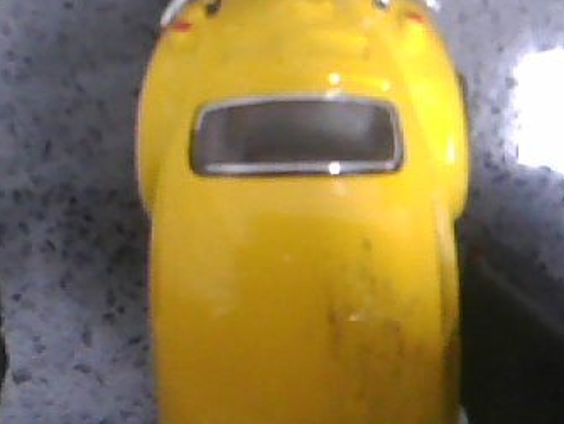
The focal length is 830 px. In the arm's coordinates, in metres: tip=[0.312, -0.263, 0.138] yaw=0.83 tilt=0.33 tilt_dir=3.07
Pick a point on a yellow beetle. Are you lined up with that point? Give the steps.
Yellow beetle: at (301, 144)
Where the gripper would land: (219, 348)
Error right in the picture ≈ 0.012 m
Error up in the picture ≈ 0.033 m
Picture right, in the arm's axes = (cos(yaw), sin(yaw)) = (cos(0.83), sin(0.83)) = (0.675, 0.738)
Picture up, in the arm's axes = (-sin(yaw), cos(yaw)) = (-0.738, 0.675)
Move = error right * picture right + error up * picture up = 0.012 * (0.675, 0.738) + 0.033 * (-0.738, 0.675) = (-0.016, 0.031) m
Goal = tip + move = (0.312, -0.263) + (-0.016, 0.031) = (0.296, -0.232) m
Distance to move = sqrt((-0.016)^2 + 0.031^2) = 0.035 m
Lined up (within 0.02 m)? 0.035 >= 0.02, so no
